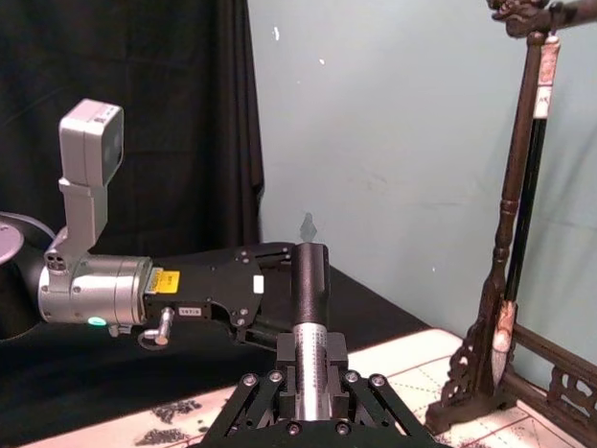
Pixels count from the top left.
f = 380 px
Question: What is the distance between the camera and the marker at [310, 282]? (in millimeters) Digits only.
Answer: 167

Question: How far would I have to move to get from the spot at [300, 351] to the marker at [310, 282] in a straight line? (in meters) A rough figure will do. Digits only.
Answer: 0.03

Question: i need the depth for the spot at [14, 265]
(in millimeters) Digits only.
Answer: 279

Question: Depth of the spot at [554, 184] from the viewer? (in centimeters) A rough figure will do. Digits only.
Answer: 38

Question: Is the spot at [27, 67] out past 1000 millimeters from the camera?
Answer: no

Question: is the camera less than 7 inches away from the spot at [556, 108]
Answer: no

